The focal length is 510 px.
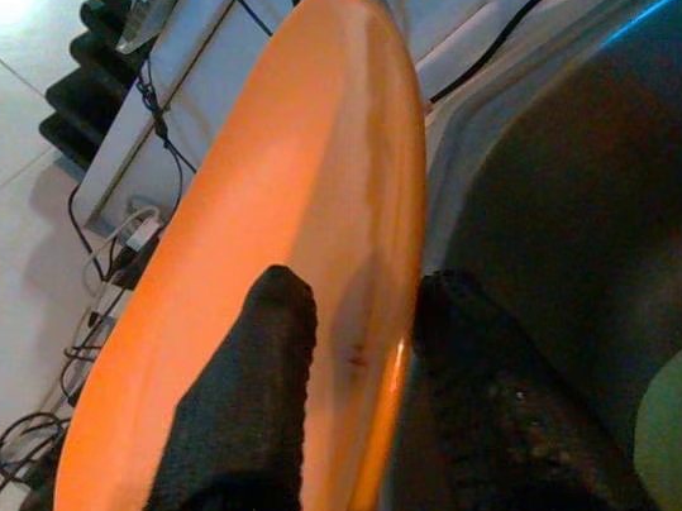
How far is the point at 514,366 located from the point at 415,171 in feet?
0.14

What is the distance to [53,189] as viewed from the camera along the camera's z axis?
0.82 metres

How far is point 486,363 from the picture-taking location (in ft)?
0.23

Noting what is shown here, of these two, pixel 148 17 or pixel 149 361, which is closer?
pixel 149 361

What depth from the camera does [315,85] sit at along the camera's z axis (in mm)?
190

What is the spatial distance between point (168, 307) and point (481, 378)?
0.20 meters

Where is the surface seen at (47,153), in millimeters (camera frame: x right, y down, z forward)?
(-490, -170, 827)

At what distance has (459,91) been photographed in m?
0.45

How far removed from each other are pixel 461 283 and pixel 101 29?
2.174 feet

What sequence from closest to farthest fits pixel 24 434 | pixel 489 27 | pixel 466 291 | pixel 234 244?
1. pixel 466 291
2. pixel 234 244
3. pixel 489 27
4. pixel 24 434

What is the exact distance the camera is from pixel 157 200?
29.40 inches

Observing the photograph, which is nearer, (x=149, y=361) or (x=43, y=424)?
(x=149, y=361)

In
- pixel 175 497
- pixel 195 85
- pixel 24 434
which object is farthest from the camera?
pixel 24 434

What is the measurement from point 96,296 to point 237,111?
575mm

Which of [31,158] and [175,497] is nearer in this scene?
[175,497]

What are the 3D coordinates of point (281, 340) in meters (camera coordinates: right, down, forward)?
(-0.009, 0.013, 0.074)

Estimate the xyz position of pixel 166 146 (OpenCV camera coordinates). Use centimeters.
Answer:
(-20.6, -12.9, 59.1)

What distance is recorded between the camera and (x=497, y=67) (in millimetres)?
414

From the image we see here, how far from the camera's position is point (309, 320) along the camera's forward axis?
84 mm

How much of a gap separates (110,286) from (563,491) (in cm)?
72.5

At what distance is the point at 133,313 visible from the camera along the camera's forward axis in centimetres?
26.0

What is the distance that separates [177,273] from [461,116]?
0.836ft

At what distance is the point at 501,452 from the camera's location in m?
0.06
